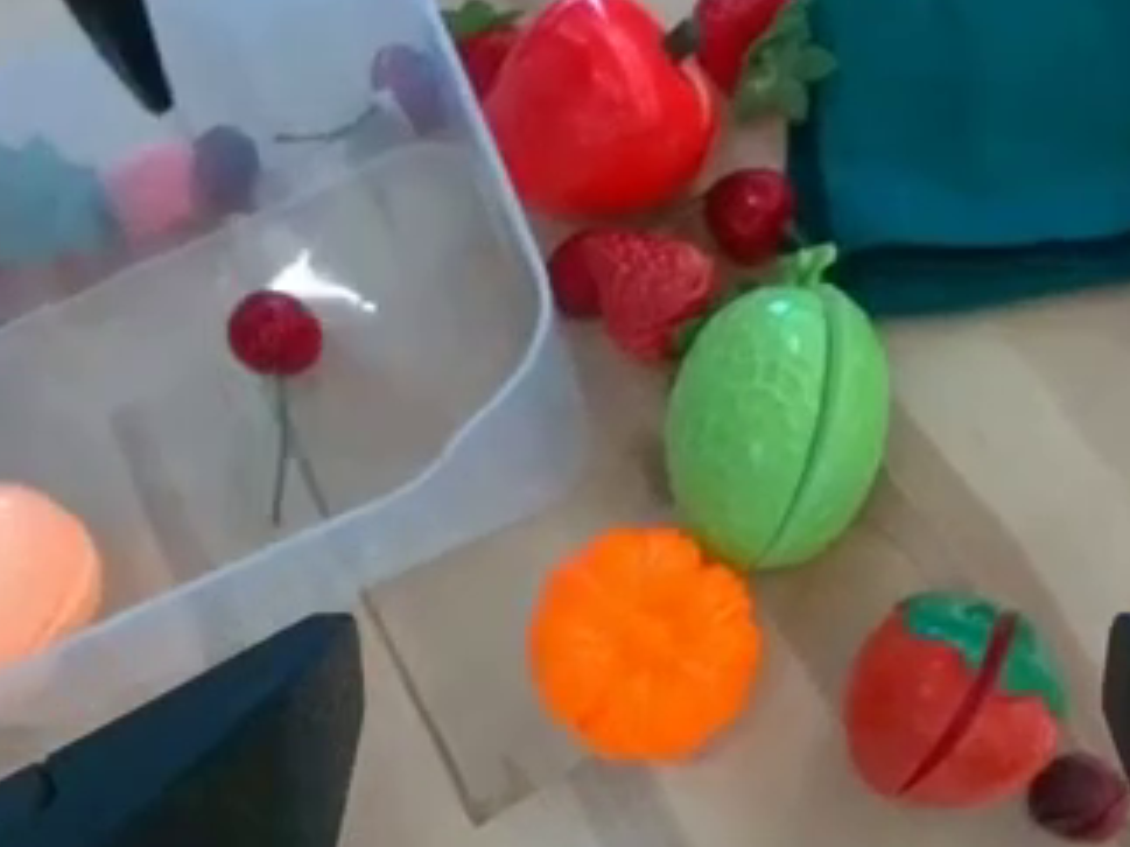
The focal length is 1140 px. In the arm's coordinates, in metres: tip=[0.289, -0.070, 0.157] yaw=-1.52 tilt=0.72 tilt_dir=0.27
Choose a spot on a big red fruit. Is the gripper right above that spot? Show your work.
Big red fruit: pixel (592, 99)
Going straight down, the gripper lands at: (839, 786)
Error right in the image ≈ -0.051 m
Error up in the image ≈ 0.160 m
Image right, in the arm's axes = (cos(yaw), sin(yaw)) = (cos(-1.52), sin(-1.52)) = (0.051, -0.999)
Image up, in the arm's axes = (-sin(yaw), cos(yaw)) = (0.999, 0.051)
Move = error right · image right + error up · image up = -0.051 · (0.051, -0.999) + 0.160 · (0.999, 0.051) = (0.157, 0.059) m
New position = tip + move = (0.289, -0.070) + (0.157, 0.059) = (0.446, -0.011) m
Length of the move = √(0.157² + 0.059²) = 0.168 m
Lined up (within 0.02 m)? 0.168 ≥ 0.02, so no
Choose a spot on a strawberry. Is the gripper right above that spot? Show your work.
Strawberry: pixel (953, 694)
Going straight down, the gripper lands at: (839, 786)
Error right in the image ≈ 0.025 m
Error up in the image ≈ 0.015 m
Image right, in the arm's axes = (cos(yaw), sin(yaw)) = (cos(-1.52), sin(-1.52)) = (0.051, -0.999)
Image up, in the arm's axes = (-sin(yaw), cos(yaw)) = (0.999, 0.051)
Move = error right · image right + error up · image up = 0.025 · (0.051, -0.999) + 0.015 · (0.999, 0.051) = (0.016, -0.024) m
New position = tip + move = (0.289, -0.070) + (0.016, -0.024) = (0.305, -0.094) m
Length of the move = √(0.016² + (-0.024)²) = 0.029 m
Lined up (within 0.02 m)? 0.029 ≥ 0.02, so no
